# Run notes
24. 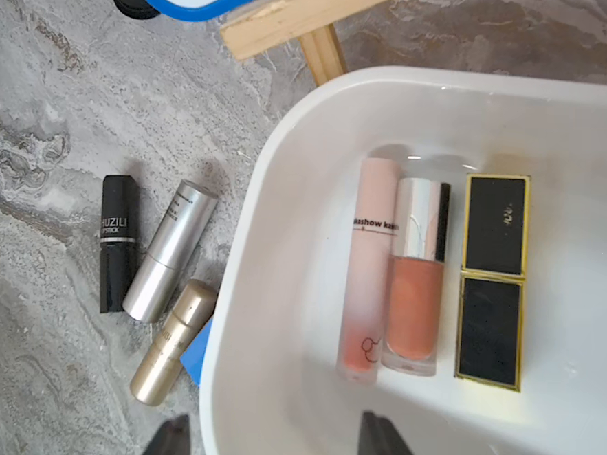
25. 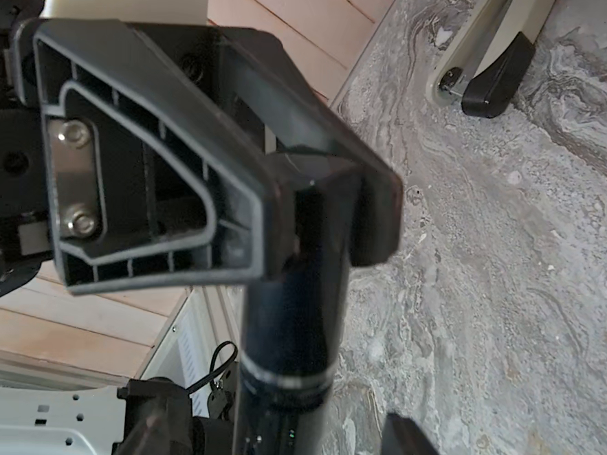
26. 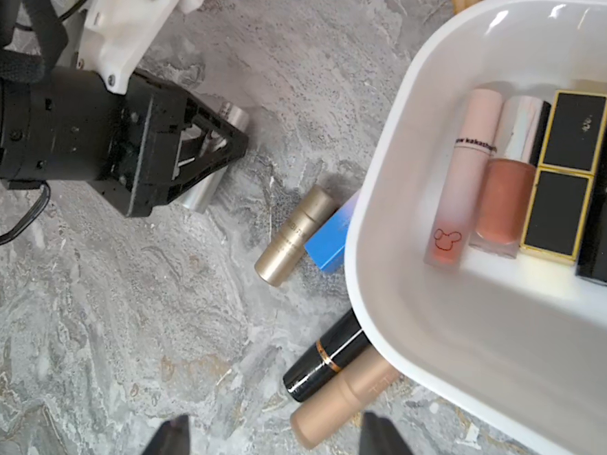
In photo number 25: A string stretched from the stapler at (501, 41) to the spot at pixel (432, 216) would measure 141 mm.
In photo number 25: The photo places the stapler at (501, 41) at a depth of 362 mm.
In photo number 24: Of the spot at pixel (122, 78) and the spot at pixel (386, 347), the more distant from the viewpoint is the spot at pixel (122, 78).
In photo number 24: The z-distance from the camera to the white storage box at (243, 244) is 178 mm.
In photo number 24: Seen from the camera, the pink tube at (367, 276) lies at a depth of 204 mm.
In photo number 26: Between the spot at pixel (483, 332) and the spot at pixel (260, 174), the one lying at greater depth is the spot at pixel (260, 174).
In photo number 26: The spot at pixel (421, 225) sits 260 mm from the camera.
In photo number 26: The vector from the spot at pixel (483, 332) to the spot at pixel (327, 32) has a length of 210 mm.
